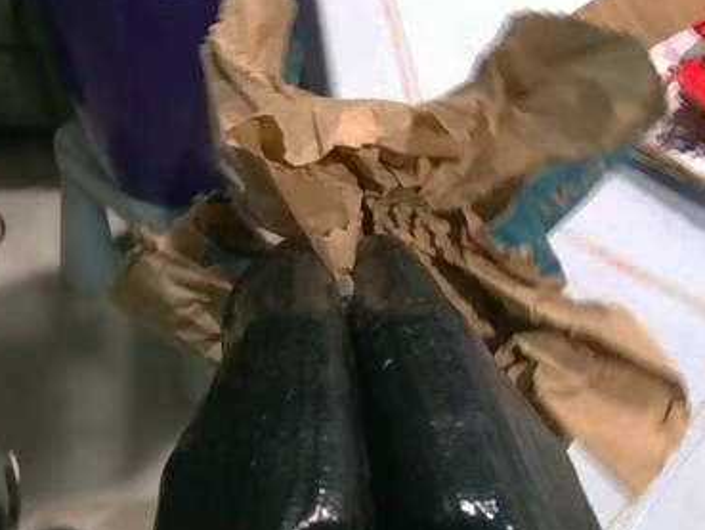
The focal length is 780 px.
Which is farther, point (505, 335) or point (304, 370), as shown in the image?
point (505, 335)

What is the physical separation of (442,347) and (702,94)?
0.27m

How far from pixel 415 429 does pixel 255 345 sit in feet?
0.05

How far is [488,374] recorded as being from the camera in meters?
0.07

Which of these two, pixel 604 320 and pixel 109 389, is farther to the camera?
pixel 109 389

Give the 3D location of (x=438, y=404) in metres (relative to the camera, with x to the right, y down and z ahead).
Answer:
(0.007, 0.011, 0.066)

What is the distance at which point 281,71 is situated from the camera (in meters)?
0.13

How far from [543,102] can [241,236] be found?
51 millimetres

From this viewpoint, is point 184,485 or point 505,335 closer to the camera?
point 184,485

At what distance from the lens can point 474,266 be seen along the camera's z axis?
0.12 meters

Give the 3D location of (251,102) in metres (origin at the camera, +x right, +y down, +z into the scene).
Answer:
(-0.016, -0.025, 0.119)

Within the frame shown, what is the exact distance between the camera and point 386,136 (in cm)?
11.2

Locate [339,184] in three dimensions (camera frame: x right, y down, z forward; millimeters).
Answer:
(-2, -11, 109)

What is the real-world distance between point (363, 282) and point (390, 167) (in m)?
0.02

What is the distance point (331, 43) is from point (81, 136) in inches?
24.90

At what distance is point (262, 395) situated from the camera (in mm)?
64

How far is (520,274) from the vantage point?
0.380 ft

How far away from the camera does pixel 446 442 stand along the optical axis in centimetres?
6.3

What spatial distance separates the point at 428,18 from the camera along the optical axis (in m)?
0.36

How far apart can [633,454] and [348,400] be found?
0.191 feet

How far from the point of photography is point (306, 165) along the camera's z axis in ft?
0.35

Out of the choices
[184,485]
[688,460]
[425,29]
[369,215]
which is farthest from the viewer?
[425,29]

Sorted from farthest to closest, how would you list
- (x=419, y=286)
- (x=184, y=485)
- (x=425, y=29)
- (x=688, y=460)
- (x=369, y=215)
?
(x=425, y=29), (x=688, y=460), (x=369, y=215), (x=419, y=286), (x=184, y=485)
